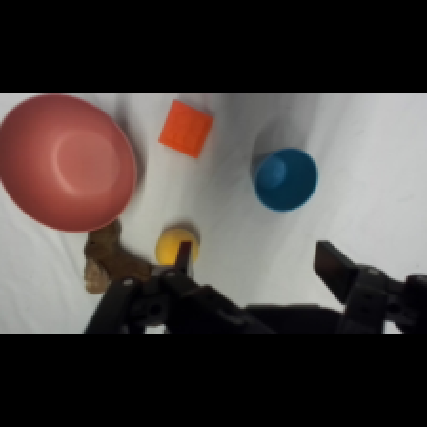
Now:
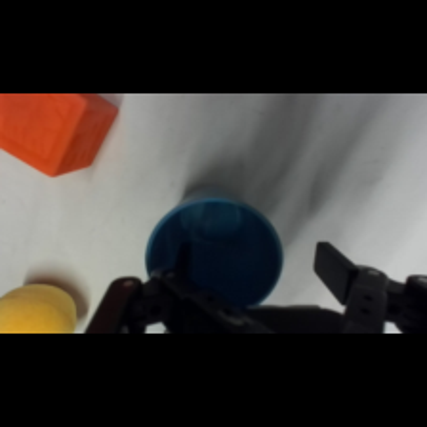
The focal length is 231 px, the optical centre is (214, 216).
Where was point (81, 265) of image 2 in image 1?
[196, 215]
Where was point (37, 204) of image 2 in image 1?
[171, 182]
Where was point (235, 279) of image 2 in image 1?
[293, 194]
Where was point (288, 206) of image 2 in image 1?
hidden
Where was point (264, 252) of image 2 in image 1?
[306, 176]
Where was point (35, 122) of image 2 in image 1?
[192, 133]
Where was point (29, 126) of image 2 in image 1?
[189, 135]
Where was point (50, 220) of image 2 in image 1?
[178, 190]
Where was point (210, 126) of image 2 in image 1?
[262, 120]
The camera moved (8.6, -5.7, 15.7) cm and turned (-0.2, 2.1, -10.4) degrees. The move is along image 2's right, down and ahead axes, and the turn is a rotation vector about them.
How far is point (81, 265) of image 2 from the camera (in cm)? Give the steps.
Match in image 1: (196, 215)
Lens distortion: small
With the camera's turn undone = (196, 215) rotated by (0.2, -2.1, 10.4) degrees = (188, 210)
Disparity in x = 188 - 81 = 107 px
Pixels from centre = 188 - 214 = -26 px
Depth = (focal length * move right - pixels from centre * move ahead) / disparity = (231 * 8.6 - (-26) * 15.7) / 107 = (1986.6 - (-408.2)) / 107 = 2394.8 / 107 = 22.4 cm
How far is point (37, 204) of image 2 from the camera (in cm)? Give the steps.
Match in image 1: (171, 182)
Lens distortion: small
With the camera's turn undone = (171, 182) rotated by (0.2, -2.1, 10.4) degrees = (169, 173)
Disparity in x = 169 - 37 = 132 px
Pixels from centre = 169 - 214 = -45 px
Depth = (focal length * move right - pixels from centre * move ahead) / disparity = (231 * 8.6 - (-45) * 15.7) / 132 = (1986.6 - (-706.5)) / 132 = 2693.1 / 132 = 20.4 cm
